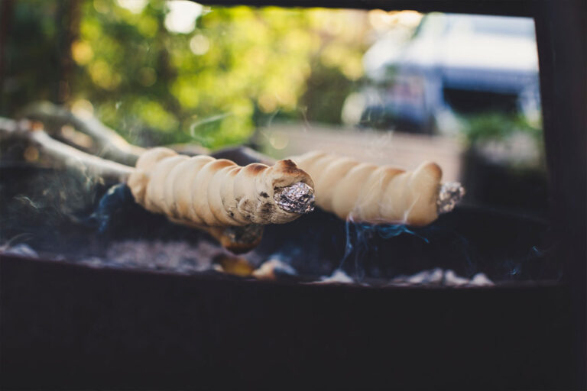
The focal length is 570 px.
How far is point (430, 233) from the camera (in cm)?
53.8
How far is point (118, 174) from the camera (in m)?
0.52
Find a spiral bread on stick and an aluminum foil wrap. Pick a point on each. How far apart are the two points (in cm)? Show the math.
Spiral bread on stick: at (220, 190), depth: about 43.7 cm
Aluminum foil wrap: at (295, 198), depth: about 41.3 cm
Offset in the image plane: about 5.7 cm
Depth offset = 43.7 - 41.3 = 2.4 cm
Distance = sqrt(offset in the image plane^2 + depth offset^2) = sqrt(5.7^2 + 2.4^2) = 6.2 cm
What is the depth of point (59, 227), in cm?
56.2
